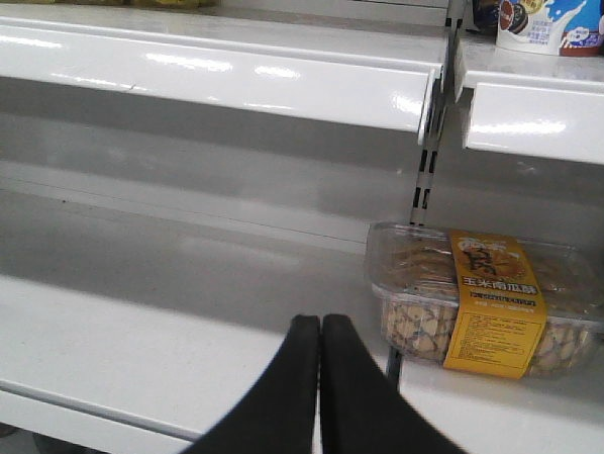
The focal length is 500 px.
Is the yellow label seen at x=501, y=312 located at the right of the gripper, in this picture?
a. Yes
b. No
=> a.
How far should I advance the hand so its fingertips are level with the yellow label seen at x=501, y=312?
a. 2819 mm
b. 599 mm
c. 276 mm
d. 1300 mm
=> c.
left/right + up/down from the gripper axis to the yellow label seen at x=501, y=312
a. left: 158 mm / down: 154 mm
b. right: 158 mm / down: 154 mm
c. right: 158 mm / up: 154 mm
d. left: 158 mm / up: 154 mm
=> b.
